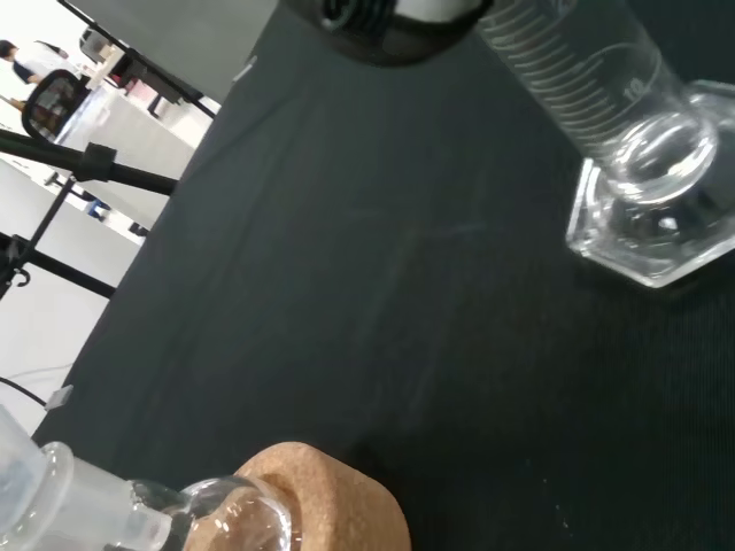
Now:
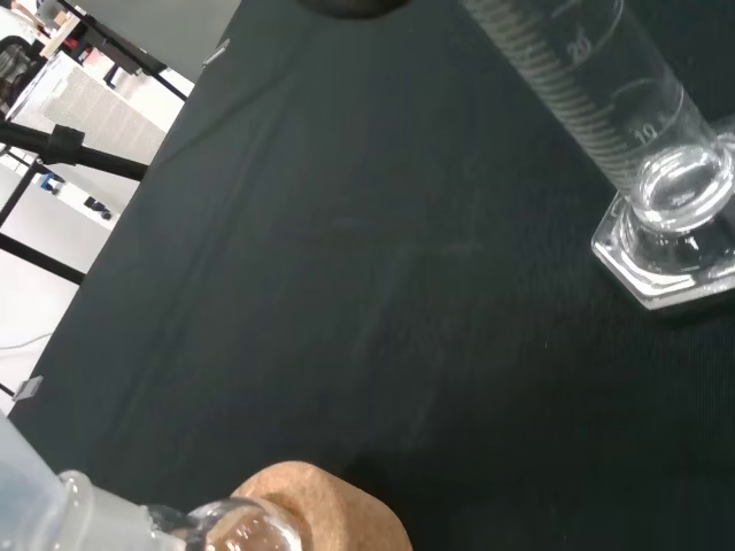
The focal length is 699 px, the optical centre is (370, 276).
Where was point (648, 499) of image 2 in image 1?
[640, 465]
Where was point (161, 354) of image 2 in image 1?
[180, 356]
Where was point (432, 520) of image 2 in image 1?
[427, 500]
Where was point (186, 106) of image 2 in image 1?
[214, 122]
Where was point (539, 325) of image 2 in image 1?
[536, 299]
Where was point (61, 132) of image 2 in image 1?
[94, 150]
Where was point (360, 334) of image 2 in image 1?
[364, 322]
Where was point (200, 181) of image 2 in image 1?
[223, 190]
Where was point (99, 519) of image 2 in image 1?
[77, 489]
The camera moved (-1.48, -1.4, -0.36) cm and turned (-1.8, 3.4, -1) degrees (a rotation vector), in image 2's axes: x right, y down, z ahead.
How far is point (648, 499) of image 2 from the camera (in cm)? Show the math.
Same point in image 1: (640, 465)
Lens distortion: small
Corrected for the turn = (640, 465) rotated by (1.8, -3.4, 1) degrees = (588, 442)
Parallax in x = 588 - 648 = -60 px
Pixels from centre = 588 - 370 = 218 px
Depth = (focal length × move right - pixels from centre × move ahead) / parallax = (699 × (-1.48) - 218 × (-0.36)) / (-60) = (-1034.52 - (-78.48)) / (-60) = -956.04 / (-60) = 15.9 cm
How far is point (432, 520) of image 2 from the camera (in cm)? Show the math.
Same point in image 1: (427, 500)
Lens distortion: small
Corrected for the turn = (427, 500) rotated by (1.8, -3.4, 1) degrees = (381, 476)
Parallax in x = 381 - 432 = -51 px
Pixels from centre = 381 - 370 = 11 px
Depth = (focal length × move right - pixels from centre × move ahead) / parallax = (699 × (-1.48) - 11 × (-0.36)) / (-51) = (-1034.52 - (-3.96)) / (-51) = -1030.56 / (-51) = 20.2 cm
